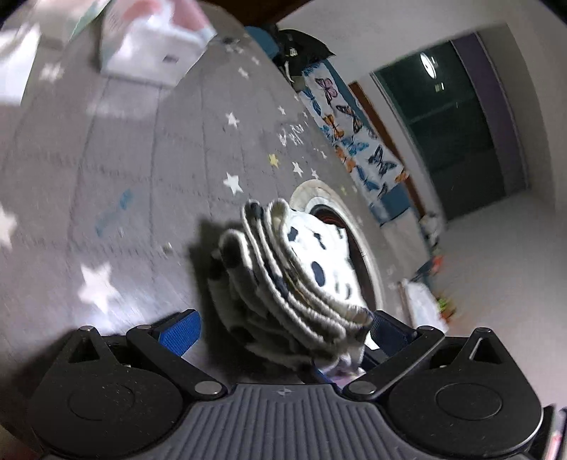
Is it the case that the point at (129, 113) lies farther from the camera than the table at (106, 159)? yes
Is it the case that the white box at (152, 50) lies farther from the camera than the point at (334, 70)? no
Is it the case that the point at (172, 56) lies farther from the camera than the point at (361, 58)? no
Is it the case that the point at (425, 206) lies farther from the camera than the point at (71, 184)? yes
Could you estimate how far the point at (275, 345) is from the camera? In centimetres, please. 16 centimeters
